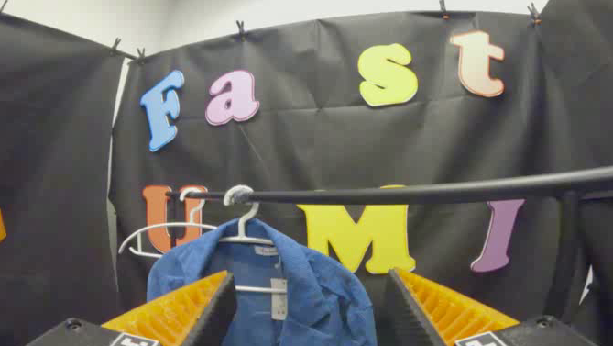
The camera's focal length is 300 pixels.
estimated depth of the blue shirt @ (289, 337): 15.5 inches.
lens-to-surface at (232, 44) distance: 40.4 inches.
greater camera distance (the surface at (321, 207), the surface at (452, 303)): The surface at (321, 207).
the surface at (430, 270) distance from lens: 29.6 inches.
distance the surface at (454, 127) to the blue shirt @ (289, 337): 29.8 inches.
